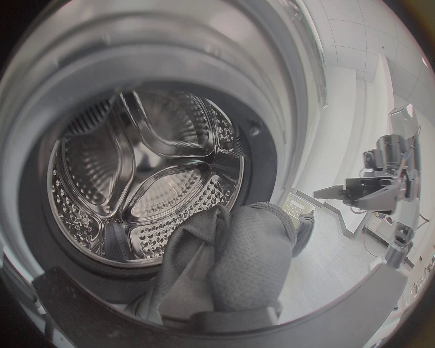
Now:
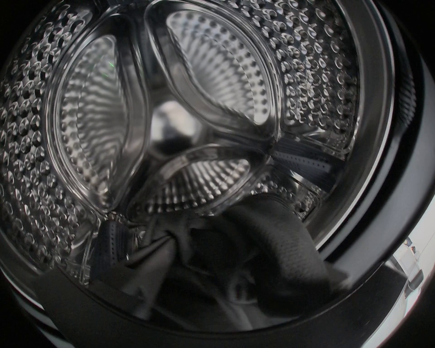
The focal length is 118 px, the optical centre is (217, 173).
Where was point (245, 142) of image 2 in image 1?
[192, 160]
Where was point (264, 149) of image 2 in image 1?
[208, 161]
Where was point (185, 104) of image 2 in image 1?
[149, 147]
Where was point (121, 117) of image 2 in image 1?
[115, 158]
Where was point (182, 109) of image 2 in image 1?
[148, 150]
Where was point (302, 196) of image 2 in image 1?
[233, 189]
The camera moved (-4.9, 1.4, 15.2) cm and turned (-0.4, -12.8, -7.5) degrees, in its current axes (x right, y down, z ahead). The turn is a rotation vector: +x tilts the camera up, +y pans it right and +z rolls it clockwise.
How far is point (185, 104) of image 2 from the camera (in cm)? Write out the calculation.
Match in image 1: (149, 147)
Lens distortion: too large to triangulate
Estimated depth ≈ 15.1 cm
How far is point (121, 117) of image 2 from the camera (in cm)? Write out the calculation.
Match in image 1: (115, 158)
Lens distortion: too large to triangulate
Estimated depth ≈ 13.0 cm
